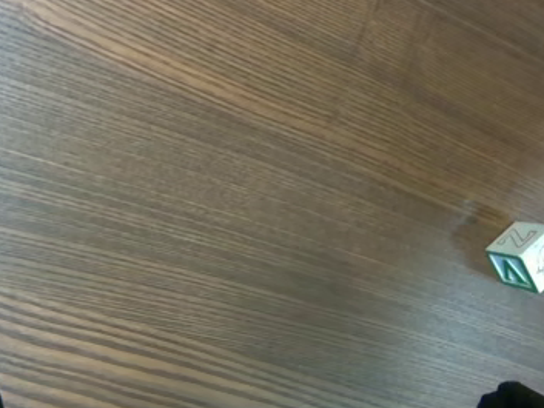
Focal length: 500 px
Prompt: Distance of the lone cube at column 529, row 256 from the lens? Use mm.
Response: 295 mm.

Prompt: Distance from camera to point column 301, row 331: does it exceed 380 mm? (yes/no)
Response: No.

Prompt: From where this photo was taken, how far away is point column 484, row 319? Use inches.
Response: 12.8 in.

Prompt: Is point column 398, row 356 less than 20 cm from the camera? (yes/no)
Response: No.

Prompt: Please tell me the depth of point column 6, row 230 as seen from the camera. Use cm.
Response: 22.8 cm.

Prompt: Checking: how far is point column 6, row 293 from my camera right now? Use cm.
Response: 22.9 cm.

